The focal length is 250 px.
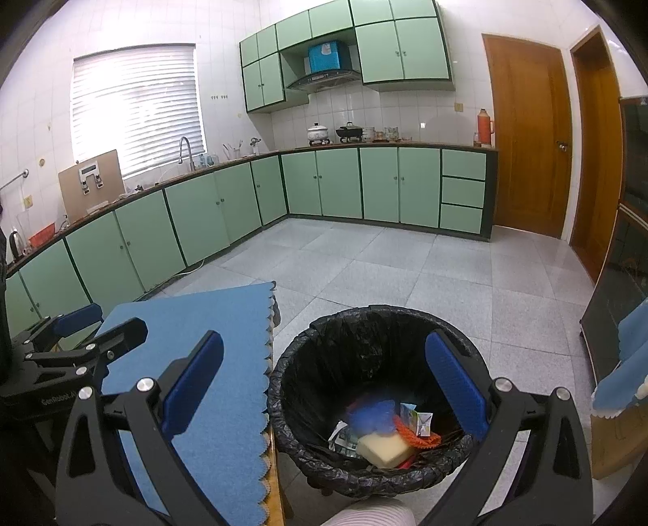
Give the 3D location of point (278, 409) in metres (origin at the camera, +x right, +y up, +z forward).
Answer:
(-0.065, -0.200, 0.296)

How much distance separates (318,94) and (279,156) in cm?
90.6

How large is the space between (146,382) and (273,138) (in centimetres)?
342.7

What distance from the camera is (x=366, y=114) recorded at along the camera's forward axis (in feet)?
7.389

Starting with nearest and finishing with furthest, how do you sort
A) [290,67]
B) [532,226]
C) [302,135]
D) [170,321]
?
1. [170,321]
2. [532,226]
3. [290,67]
4. [302,135]

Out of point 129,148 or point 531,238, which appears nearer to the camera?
point 129,148

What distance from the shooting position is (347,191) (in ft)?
7.400

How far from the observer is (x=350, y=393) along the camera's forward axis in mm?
487

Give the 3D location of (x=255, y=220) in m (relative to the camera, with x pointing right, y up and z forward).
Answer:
(-0.694, 0.436, 2.369)

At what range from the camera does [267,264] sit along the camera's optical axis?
72.56 inches

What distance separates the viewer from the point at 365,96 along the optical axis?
7.058 feet

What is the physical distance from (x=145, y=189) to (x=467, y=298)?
229.1 cm

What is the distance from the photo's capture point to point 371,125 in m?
2.286

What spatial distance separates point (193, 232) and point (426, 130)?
232.1cm

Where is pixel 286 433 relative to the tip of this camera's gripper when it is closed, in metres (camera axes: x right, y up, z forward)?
(-0.051, -0.179, 0.131)

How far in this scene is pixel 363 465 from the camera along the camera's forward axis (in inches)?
14.86

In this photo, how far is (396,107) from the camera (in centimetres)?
206.4

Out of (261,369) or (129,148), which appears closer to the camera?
(261,369)

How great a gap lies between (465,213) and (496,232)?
495 mm

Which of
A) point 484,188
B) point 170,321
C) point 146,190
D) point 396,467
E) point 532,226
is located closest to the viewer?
point 396,467

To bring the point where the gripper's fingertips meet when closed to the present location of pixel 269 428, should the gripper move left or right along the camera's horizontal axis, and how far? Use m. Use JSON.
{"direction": "left", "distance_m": 0.082}

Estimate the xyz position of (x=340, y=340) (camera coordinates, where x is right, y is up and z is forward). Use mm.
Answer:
(27, -142, 449)

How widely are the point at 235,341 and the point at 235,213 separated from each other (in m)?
1.910

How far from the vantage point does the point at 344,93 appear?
223.9 centimetres

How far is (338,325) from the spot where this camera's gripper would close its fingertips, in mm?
329

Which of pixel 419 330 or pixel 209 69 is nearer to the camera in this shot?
pixel 419 330

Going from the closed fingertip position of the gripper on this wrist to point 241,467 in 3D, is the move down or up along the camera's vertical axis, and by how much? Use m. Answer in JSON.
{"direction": "down", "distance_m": 0.233}
